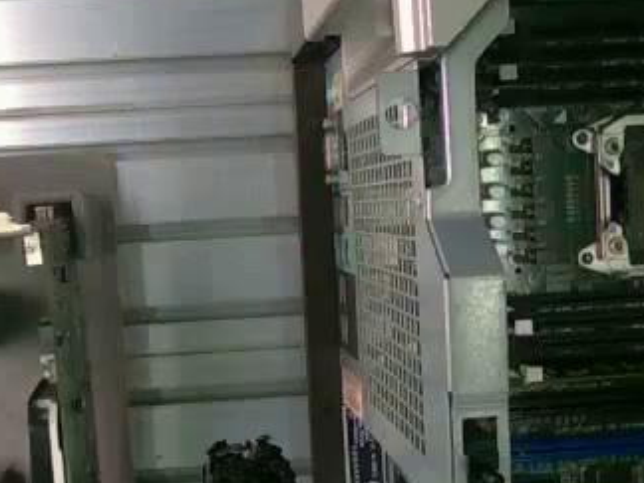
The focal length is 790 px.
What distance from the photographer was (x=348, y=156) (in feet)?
1.082

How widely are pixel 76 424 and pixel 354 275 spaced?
0.422 ft

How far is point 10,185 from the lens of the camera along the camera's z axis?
0.354 m

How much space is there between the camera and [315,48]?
13.40 inches

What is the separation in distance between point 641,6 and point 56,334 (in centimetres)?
30.2

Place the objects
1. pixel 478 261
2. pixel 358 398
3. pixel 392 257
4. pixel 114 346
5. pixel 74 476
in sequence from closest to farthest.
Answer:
pixel 478 261, pixel 392 257, pixel 74 476, pixel 358 398, pixel 114 346

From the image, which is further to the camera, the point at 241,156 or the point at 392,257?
the point at 241,156

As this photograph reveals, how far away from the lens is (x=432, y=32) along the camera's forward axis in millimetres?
220

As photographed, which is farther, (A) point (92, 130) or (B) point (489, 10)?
(A) point (92, 130)

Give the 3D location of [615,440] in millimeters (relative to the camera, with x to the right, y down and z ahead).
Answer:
(137, 94, 390)

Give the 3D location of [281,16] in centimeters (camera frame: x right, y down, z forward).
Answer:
(-2.0, -10.8, 37.7)

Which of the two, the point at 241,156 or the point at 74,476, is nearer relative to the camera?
the point at 74,476

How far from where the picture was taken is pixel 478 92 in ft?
1.219

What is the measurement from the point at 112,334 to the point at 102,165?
0.081 metres

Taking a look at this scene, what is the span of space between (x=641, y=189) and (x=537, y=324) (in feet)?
0.262

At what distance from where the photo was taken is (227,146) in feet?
1.232

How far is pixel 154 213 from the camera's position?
0.371 m

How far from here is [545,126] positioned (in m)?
0.380

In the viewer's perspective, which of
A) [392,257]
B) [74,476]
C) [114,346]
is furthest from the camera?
[114,346]

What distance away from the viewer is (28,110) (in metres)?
0.359

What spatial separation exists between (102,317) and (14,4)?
155 mm

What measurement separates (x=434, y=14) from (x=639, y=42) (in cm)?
20.3

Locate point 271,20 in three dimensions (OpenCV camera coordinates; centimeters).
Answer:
(-2.5, -10.6, 37.6)
